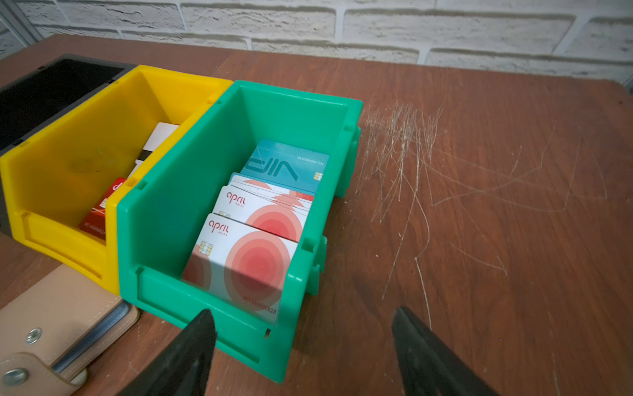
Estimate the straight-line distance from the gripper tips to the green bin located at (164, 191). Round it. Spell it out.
Twelve centimetres.
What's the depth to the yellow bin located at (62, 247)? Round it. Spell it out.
Sixteen centimetres.
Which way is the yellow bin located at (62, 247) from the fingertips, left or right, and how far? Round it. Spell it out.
Seventeen centimetres left.
